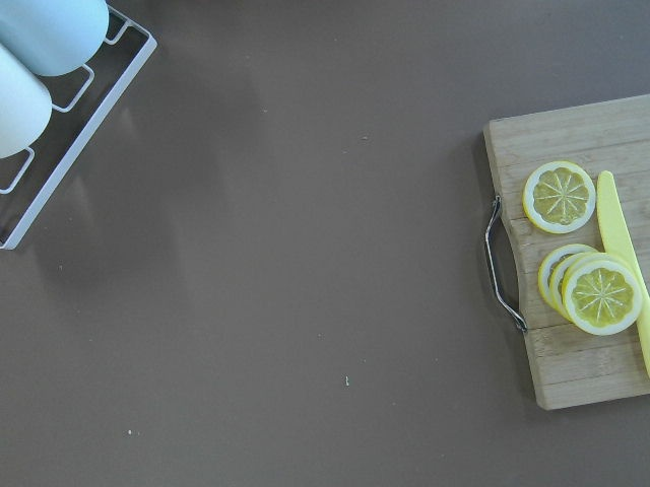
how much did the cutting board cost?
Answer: Can't tell from the photo.
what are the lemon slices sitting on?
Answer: The lemon slices are on a wooden cutting board.
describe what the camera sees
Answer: A dark countertop with a wooden board holding lemon slices and a yellow knife on the right, and a white rack with two pale rounded items at the top left.
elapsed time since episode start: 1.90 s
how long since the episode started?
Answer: 1.90 s
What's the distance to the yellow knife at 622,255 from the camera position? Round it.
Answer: approximately 15 inches
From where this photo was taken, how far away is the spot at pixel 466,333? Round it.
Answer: approximately 16 inches
